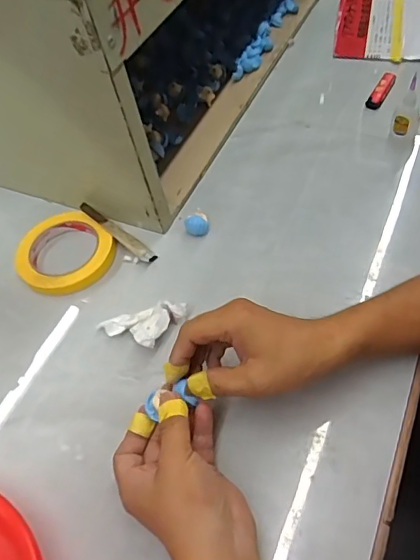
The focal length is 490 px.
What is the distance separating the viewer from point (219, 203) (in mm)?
610

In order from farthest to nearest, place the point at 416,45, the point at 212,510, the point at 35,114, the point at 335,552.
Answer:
the point at 416,45
the point at 35,114
the point at 335,552
the point at 212,510

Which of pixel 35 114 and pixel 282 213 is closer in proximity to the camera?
pixel 35 114

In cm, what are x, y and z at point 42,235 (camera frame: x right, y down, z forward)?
(-19.4, -5.3, 60.8)

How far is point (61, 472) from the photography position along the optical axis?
458mm

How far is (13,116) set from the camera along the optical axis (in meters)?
0.560

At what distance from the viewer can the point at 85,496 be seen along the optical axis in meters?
0.443

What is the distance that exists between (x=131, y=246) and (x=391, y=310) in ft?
0.990

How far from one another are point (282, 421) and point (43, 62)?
392mm

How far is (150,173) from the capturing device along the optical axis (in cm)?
52.8

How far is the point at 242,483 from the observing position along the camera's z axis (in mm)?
425

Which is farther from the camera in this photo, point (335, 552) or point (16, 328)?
point (16, 328)

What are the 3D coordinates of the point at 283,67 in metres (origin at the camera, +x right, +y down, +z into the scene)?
(0.115, -0.328, 0.749)

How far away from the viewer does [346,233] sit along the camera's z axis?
0.569 m

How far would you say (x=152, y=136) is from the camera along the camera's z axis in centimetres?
64.9

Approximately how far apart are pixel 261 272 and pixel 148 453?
22.6 centimetres

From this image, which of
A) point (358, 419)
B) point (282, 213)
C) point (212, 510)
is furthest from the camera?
point (282, 213)

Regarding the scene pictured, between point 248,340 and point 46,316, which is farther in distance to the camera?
point 46,316

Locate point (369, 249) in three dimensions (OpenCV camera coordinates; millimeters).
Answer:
(183, -34, 545)

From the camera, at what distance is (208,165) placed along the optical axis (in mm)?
650

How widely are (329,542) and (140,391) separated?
219mm

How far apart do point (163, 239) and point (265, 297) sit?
142 mm

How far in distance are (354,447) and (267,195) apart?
317 mm
